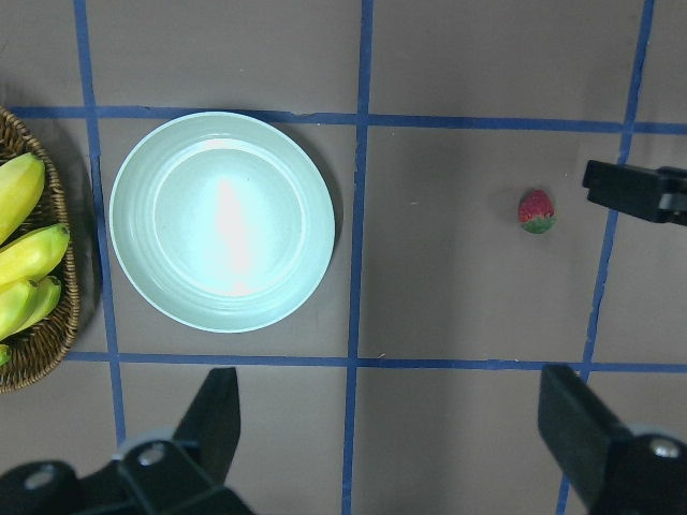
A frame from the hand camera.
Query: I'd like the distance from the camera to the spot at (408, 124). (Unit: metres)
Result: Estimated at 0.444m.
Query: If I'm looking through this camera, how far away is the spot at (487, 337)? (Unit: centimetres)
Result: It's roughly 50.0cm from the lens.
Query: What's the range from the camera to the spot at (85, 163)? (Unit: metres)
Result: The camera is 0.448m from the spot at (85, 163).
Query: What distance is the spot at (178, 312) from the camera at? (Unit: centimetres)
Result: Roughly 46.3cm from the viewpoint.
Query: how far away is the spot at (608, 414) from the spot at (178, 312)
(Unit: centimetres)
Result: That's roughly 41.2cm.
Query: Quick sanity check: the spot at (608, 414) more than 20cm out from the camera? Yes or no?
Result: no
